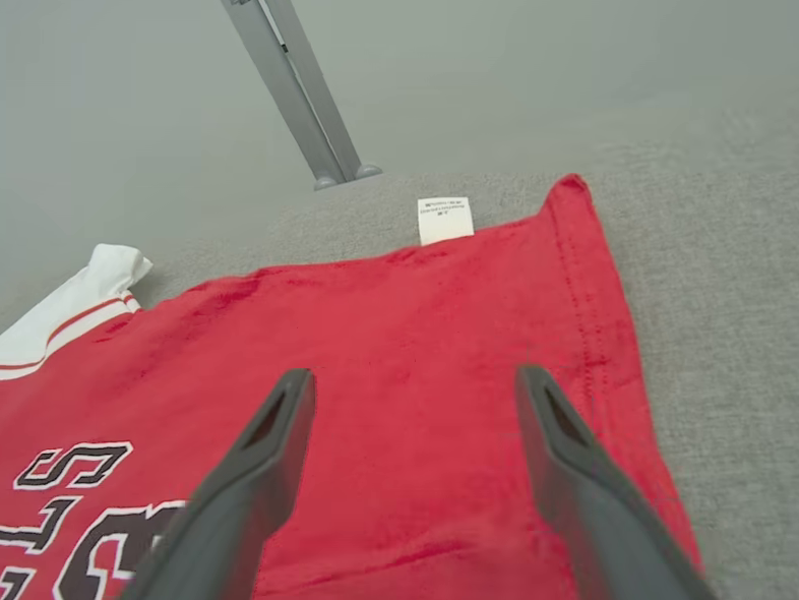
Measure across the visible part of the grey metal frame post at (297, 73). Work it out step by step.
Physical span: about 7.4 cm
Edges: (268, 89), (318, 63)
Span in the image = sqrt((318 - 268)^2 + (89 - 63)^2) = 56 px
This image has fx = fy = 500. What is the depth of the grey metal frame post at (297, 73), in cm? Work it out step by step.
Distance = focal length * physical span / span in the image = 500 * 7.4 / 56 = 66.1 cm
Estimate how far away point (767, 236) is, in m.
0.19
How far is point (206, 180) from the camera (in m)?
0.75
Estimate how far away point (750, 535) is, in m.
0.13
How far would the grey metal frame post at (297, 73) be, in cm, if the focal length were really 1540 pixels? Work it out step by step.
Distance = focal length * physical span / span in the image = 1540 * 7.4 / 56 = 203.5 cm
